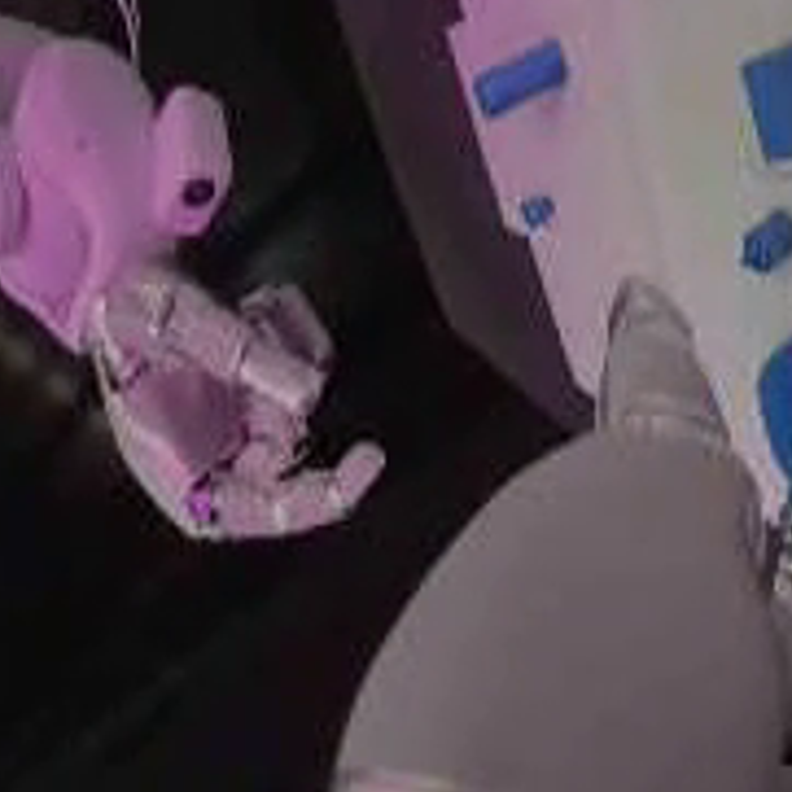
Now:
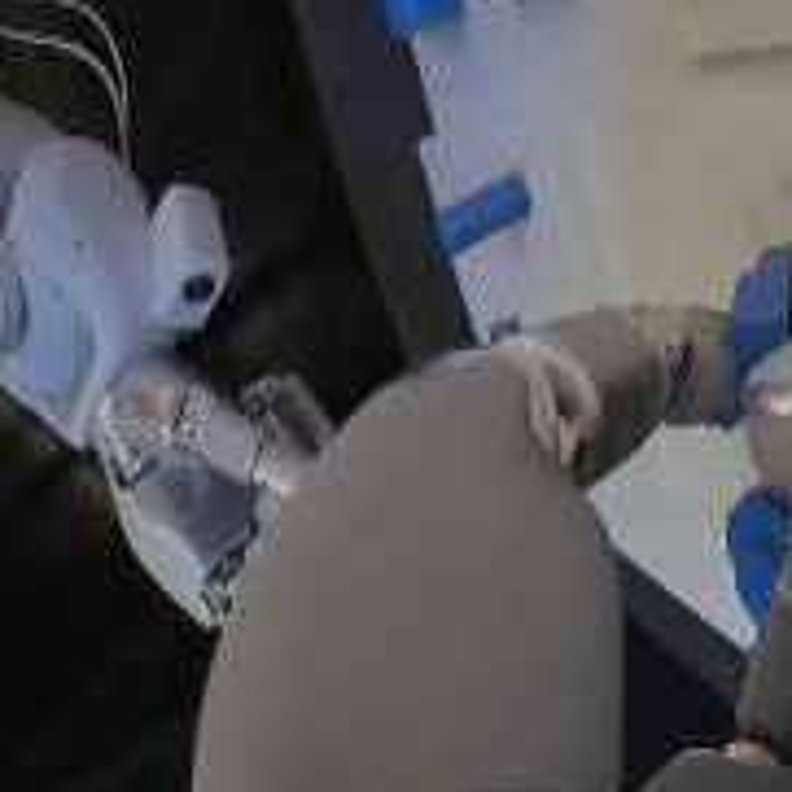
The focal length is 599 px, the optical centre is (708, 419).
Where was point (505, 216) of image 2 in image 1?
[537, 85]
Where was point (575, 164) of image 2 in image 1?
[612, 20]
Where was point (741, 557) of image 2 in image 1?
[775, 406]
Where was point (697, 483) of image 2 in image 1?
[729, 343]
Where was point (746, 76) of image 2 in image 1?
out of view
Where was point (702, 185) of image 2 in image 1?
[741, 24]
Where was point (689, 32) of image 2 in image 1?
out of view
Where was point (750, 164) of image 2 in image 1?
out of view
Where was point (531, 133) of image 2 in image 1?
out of view
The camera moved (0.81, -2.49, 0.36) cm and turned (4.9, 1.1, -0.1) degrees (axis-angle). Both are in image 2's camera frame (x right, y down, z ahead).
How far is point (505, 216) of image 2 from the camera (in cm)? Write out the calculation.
Match in image 1: (537, 85)
Lens distortion: too large to triangulate
Depth ≈ 21.1 cm
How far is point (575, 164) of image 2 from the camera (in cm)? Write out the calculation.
Match in image 1: (612, 20)
Lens distortion: too large to triangulate
Depth ≈ 19.1 cm
